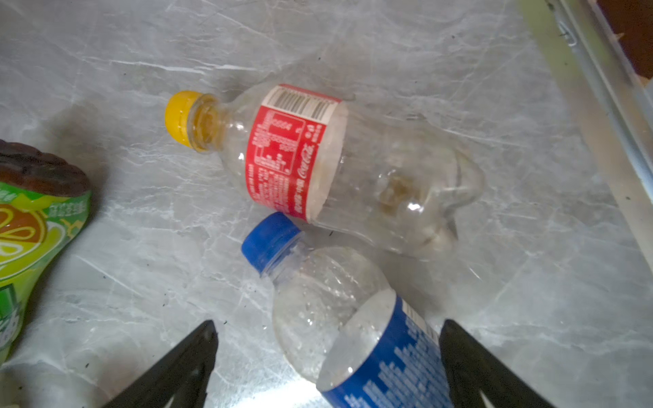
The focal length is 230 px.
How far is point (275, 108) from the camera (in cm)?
10.0
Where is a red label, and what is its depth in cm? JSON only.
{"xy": [286, 136], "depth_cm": 9.6}
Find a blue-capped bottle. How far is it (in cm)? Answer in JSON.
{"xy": [280, 252], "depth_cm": 11.4}
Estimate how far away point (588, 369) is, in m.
0.13
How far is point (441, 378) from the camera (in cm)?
8.4
